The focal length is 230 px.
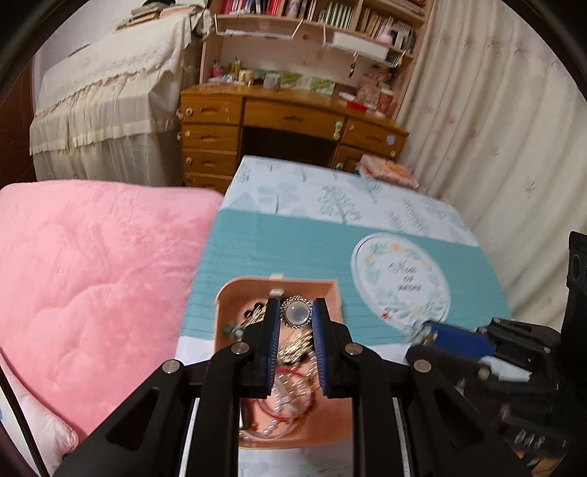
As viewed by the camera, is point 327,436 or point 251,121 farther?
point 251,121

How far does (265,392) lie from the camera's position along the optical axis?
0.07 m

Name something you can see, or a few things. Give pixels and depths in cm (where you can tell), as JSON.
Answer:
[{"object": "curtain", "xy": [495, 139]}, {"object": "pink quilt", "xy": [91, 275]}, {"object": "round silver brooch", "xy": [296, 312], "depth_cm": 12.8}, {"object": "wooden desk", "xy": [289, 113], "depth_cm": 93.9}, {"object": "peach jewelry box", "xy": [331, 293], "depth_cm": 25.8}]

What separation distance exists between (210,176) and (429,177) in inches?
45.63

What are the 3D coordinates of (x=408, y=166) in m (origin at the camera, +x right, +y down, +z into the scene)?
(0.614, -0.439, 1.023)

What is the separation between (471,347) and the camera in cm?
10.2

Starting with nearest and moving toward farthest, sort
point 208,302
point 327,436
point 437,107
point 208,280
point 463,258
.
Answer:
point 327,436 < point 208,302 < point 208,280 < point 463,258 < point 437,107

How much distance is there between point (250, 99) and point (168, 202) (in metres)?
0.68

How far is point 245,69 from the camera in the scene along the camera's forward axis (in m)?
1.13

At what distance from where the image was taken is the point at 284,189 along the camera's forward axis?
1.491ft

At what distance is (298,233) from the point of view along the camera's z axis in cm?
37.4

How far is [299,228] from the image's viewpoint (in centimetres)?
38.3

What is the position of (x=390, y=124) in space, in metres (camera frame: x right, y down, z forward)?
(0.512, -0.648, 0.966)

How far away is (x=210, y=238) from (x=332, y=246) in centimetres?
19.7

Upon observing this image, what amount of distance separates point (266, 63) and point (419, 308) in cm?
158.8

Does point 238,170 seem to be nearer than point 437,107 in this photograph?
Yes

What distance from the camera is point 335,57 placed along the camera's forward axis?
3.481 ft

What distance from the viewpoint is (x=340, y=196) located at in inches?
18.72
